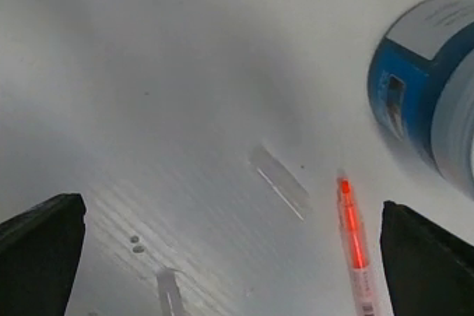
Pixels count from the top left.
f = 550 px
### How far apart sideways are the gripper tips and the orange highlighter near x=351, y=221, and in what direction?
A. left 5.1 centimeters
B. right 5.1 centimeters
B

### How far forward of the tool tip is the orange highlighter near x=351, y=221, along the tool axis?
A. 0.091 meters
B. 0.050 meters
B

